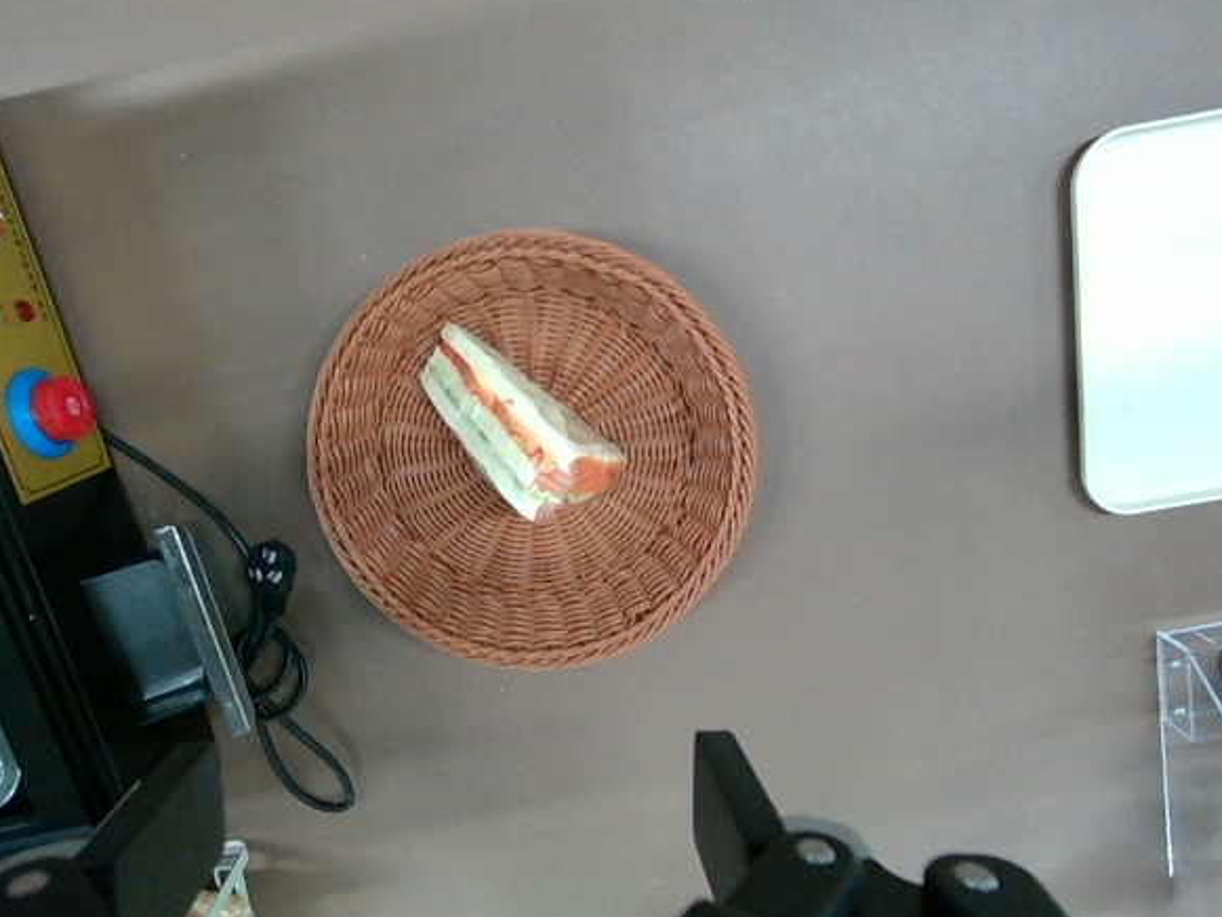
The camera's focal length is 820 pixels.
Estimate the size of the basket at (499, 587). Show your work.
Actual size ≈ 29.0 cm
Edges: (308, 450), (756, 450)
Size in pixels = 756 − 308 = 448 px
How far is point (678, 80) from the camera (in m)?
0.529
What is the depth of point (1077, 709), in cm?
62.5
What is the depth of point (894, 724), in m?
0.629
